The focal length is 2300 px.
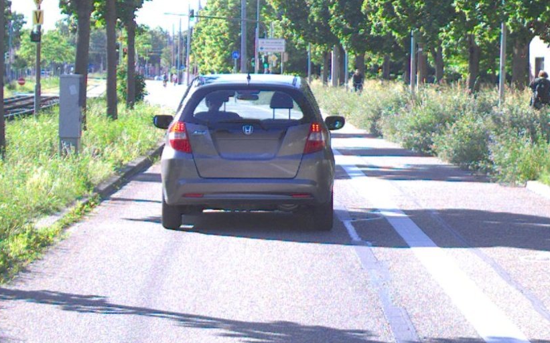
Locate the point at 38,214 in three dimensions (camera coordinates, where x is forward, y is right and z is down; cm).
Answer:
(1988, -204, 37)

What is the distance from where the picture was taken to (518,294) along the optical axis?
16065mm

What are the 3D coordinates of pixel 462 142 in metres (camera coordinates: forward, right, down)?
(39.94, 3.26, -0.51)

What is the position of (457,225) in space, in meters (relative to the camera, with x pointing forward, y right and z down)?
(23.09, 1.84, 0.54)

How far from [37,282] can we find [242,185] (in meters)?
4.99

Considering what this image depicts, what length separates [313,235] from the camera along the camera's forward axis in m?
21.4

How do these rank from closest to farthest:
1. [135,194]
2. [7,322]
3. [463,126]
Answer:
[7,322], [135,194], [463,126]

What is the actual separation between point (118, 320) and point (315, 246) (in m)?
6.16

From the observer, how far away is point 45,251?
1865 centimetres

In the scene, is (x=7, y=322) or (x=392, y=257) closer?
(x=7, y=322)

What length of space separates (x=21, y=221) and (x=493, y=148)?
1889 cm

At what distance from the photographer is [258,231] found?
21912 mm

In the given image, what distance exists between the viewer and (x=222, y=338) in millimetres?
13381

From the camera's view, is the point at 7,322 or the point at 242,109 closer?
the point at 7,322

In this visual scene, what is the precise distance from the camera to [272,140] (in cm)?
2113

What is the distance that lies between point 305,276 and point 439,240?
4.16 metres

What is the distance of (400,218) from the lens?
2437 cm

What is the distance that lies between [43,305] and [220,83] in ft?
22.5

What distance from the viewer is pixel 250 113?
22.8m

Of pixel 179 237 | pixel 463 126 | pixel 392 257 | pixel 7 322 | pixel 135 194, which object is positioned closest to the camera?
pixel 7 322

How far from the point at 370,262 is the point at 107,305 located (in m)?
4.24

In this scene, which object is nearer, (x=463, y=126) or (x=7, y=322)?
(x=7, y=322)

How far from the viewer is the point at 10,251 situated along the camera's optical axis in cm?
1773
